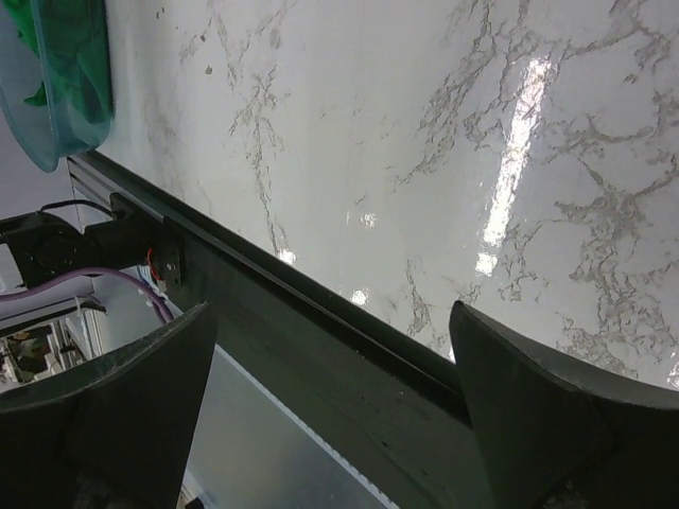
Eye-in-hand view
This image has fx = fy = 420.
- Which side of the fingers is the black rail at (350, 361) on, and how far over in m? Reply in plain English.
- 0.013 m right, approximately.
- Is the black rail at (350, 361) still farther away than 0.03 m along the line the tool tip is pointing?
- Yes
